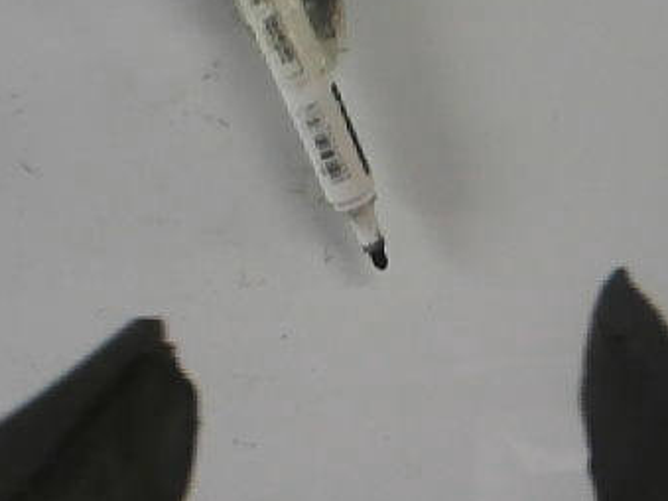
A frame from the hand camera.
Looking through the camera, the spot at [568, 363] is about 31.4 cm away.
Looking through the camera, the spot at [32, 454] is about 8.8 cm away.
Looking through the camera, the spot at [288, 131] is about 28.6 cm away.
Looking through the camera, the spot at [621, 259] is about 30.0 cm away.
